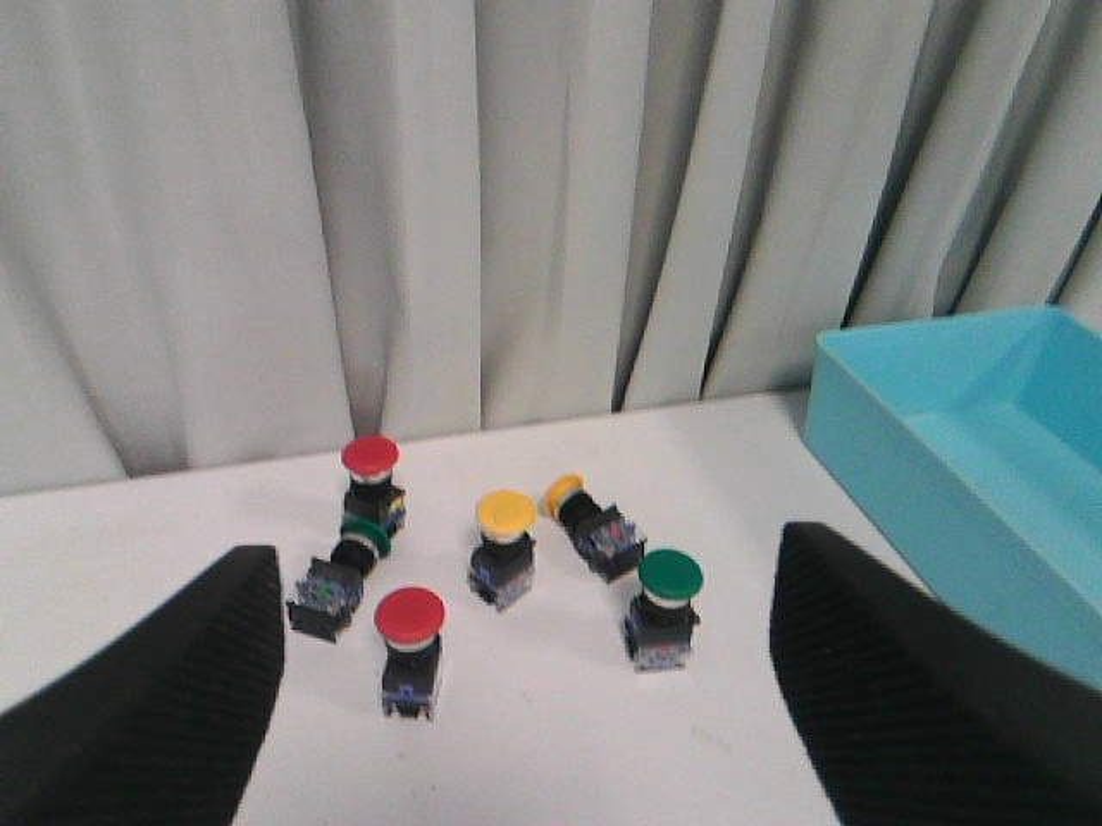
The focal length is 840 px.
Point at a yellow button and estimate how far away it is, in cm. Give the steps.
Location: (507, 511)
Edge pixels: (477, 514), (536, 514)
Apparent size = 536 - 477 = 59 px
True size ≈ 3.7 cm
Depth = focal length × true size / apparent size = 840 × 3.7 / 59 = 52.7 cm
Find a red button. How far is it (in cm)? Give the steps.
Location: (410, 611)
Edge pixels: (374, 616), (443, 616)
Apparent size = 443 - 374 = 69 px
True size ≈ 3.7 cm
Depth = focal length × true size / apparent size = 840 × 3.7 / 69 = 45.0 cm
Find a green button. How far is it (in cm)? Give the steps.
Location: (672, 575)
Edge pixels: (639, 574), (701, 574)
Apparent size = 701 - 639 = 62 px
True size ≈ 3.7 cm
Depth = focal length × true size / apparent size = 840 × 3.7 / 62 = 50.1 cm
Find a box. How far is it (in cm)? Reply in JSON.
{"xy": [954, 425], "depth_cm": 74.1}
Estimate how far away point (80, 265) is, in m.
0.557
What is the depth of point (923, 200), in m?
0.689
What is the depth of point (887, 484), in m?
0.616
